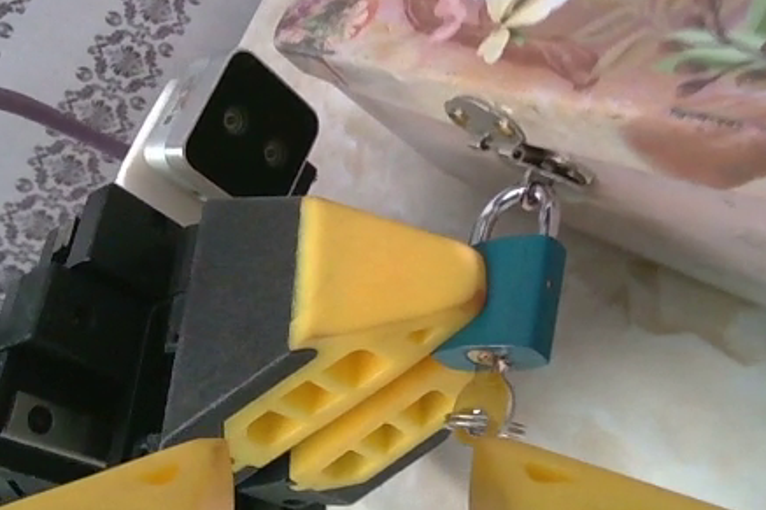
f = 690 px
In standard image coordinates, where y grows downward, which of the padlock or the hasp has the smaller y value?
the hasp

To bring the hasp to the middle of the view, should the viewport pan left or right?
right

